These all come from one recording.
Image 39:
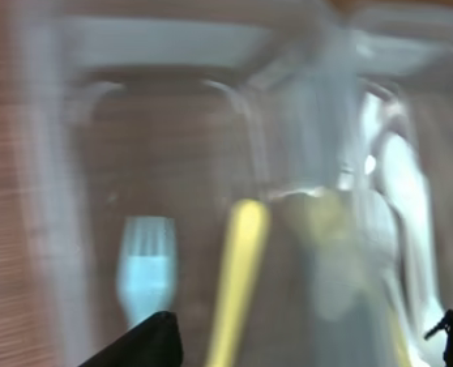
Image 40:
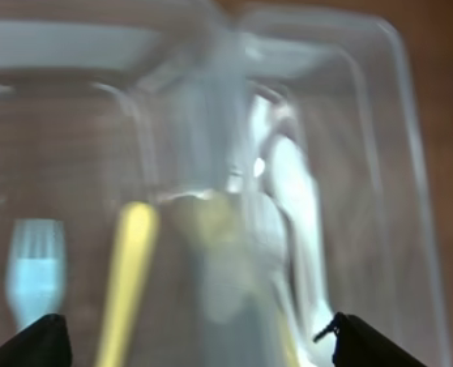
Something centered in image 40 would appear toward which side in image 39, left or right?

Right

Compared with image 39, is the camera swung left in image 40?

No

